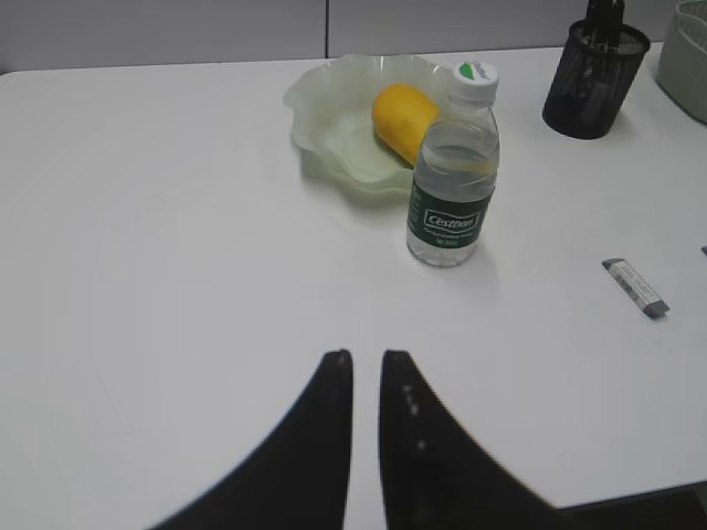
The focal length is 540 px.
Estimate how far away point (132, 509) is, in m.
0.325
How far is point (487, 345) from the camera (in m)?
0.414
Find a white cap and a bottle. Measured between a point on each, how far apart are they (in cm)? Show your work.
White cap: at (475, 85), depth ~ 35.2 cm
Bottle: at (455, 171), depth ~ 39.4 cm
Offset in the image plane ~ 5.0 cm
Depth offset = 39.4 - 35.2 = 4.2 cm
Straight-line distance = sqrt(offset in the image plane**2 + depth offset**2) = sqrt(5.0**2 + 4.2**2) = 6.5 cm
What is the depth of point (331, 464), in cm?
7.7
